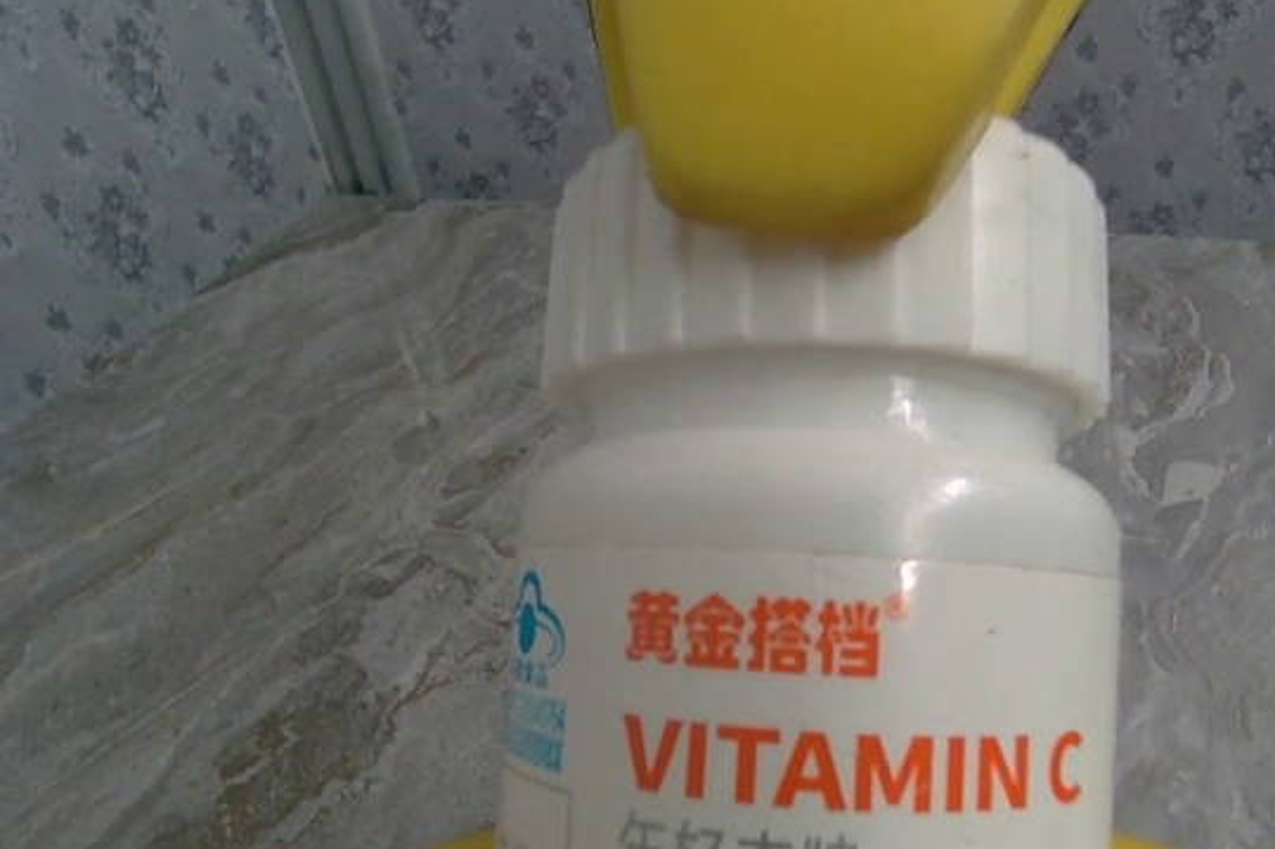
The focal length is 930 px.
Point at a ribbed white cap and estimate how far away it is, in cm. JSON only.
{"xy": [829, 284], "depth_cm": 5.5}
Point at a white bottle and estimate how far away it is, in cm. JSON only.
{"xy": [817, 736], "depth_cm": 5.0}
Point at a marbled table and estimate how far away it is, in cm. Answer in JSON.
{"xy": [240, 547], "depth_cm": 34.2}
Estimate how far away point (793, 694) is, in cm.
5.0
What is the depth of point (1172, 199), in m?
0.58
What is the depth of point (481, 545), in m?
0.34
